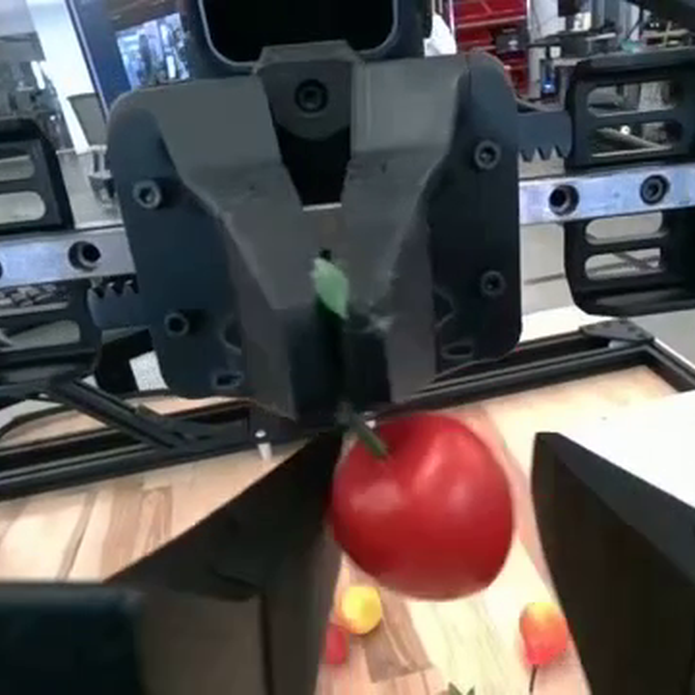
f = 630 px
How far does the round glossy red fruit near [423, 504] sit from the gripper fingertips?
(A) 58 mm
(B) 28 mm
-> (B)
